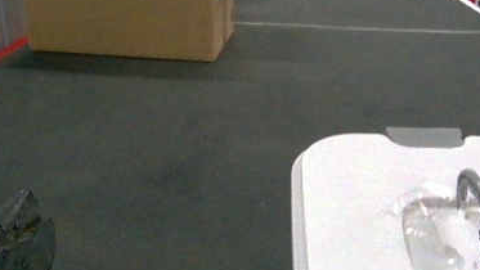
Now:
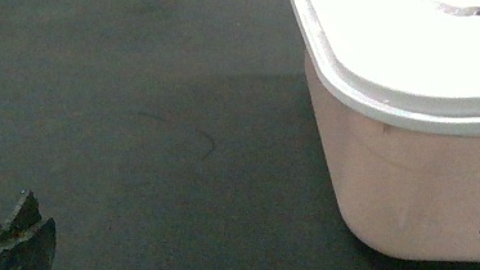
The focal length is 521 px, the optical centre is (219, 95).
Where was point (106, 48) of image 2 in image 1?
[117, 233]
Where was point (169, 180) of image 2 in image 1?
out of view
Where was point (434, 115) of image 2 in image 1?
out of view
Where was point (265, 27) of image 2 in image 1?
hidden
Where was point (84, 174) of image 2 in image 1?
out of view
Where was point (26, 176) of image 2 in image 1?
out of view
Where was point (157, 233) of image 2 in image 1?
out of view
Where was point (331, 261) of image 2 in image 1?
out of view
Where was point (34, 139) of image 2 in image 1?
out of view
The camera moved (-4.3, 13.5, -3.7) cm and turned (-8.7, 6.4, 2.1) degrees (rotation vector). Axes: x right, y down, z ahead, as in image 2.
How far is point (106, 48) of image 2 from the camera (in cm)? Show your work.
Match in image 1: (117, 233)
Lens distortion: small
With the camera's turn undone = (117, 233) rotated by (8.7, -6.4, -2.1) degrees = (63, 158)
Disparity in y = 158 - 48 = 110 px
Pixels from centre = 158 - 95 = 63 px
Depth = (focal length * move down - pixels from centre * move ahead) / disparity = (521 * 13.5 - 63 * (-3.7)) / 110 = (7033.5 - (-233.1)) / 110 = 7266.6 / 110 = 66.1 cm
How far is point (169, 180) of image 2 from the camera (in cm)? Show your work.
Match in image 1: out of view, so can't triangulate
Estimated depth ≈ 43.4 cm
